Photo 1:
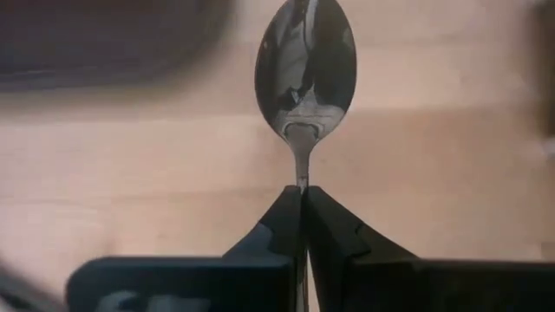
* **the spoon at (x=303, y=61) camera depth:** 105 mm
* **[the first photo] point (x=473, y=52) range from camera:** 187 mm
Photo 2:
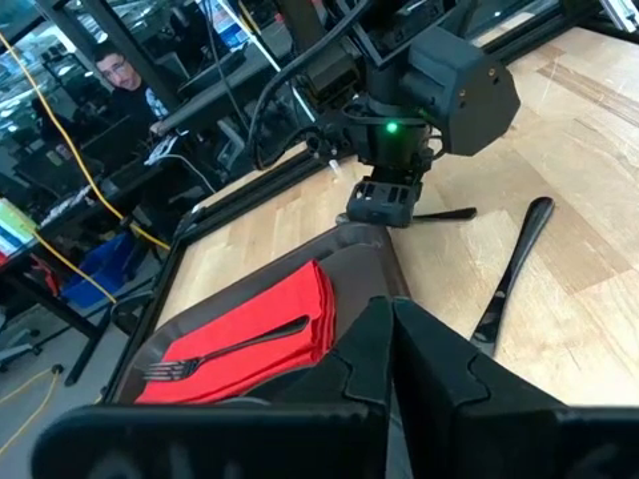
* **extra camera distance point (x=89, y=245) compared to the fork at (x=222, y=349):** 3149 mm
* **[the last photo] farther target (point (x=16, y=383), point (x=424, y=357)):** point (x=16, y=383)
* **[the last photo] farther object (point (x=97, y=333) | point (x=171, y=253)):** point (x=97, y=333)
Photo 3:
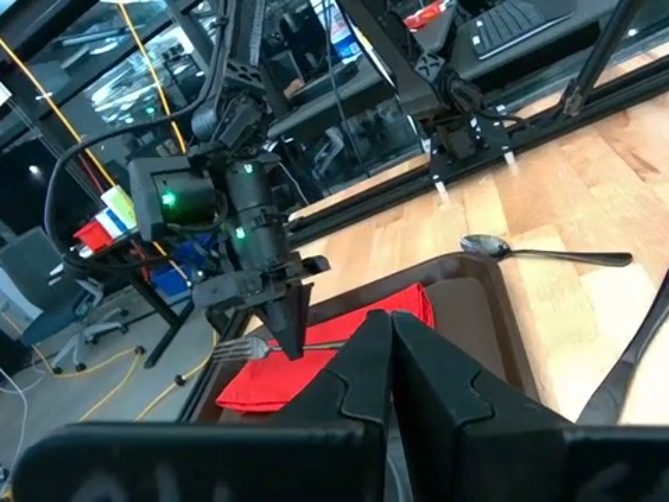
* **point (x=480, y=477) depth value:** 55 mm
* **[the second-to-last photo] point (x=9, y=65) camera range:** 3402 mm
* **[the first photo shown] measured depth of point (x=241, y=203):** 175 mm
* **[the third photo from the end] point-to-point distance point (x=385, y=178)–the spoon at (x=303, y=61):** 107 mm
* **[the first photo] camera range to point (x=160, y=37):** 176 mm
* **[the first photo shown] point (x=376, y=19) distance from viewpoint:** 186 mm
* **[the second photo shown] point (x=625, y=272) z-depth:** 283 mm
